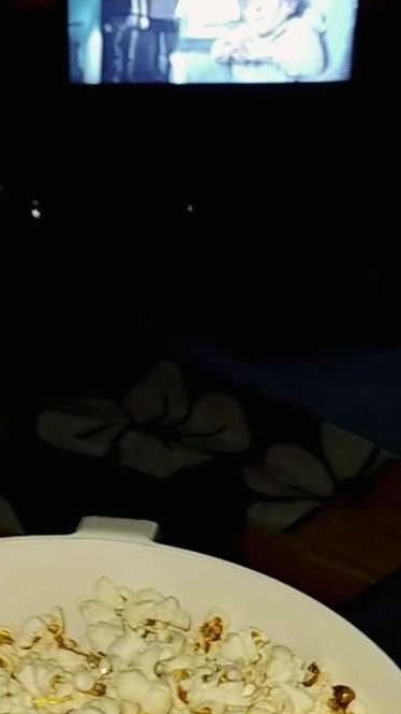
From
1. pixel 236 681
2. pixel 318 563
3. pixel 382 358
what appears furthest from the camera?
pixel 382 358

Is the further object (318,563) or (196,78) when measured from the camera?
(196,78)

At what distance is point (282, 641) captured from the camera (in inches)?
20.1

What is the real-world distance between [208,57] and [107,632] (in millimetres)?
2986

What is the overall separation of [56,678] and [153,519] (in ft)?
1.10

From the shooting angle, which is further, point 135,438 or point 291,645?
point 135,438

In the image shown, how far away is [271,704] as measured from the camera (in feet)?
1.62

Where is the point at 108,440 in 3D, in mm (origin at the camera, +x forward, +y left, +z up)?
(962, 87, -80)

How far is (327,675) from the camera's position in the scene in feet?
1.58

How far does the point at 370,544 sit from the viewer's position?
2.66 ft

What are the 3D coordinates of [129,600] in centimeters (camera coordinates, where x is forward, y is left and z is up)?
(54, 4, -13)

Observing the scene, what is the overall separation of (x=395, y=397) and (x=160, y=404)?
1.85 m

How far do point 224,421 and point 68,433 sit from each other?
0.52ft

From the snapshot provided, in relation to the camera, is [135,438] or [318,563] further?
[135,438]

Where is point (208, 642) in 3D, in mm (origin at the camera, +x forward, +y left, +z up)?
(528, -4, -150)

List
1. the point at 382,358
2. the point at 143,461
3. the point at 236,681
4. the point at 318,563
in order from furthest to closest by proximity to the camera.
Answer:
the point at 382,358 → the point at 143,461 → the point at 318,563 → the point at 236,681

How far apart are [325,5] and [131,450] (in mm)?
2805

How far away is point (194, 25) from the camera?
3.28 metres

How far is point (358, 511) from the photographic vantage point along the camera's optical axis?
2.86ft

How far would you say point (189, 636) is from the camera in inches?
21.0

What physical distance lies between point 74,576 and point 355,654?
16cm

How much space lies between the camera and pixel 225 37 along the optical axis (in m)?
3.30

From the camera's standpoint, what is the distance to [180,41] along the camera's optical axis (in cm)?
327
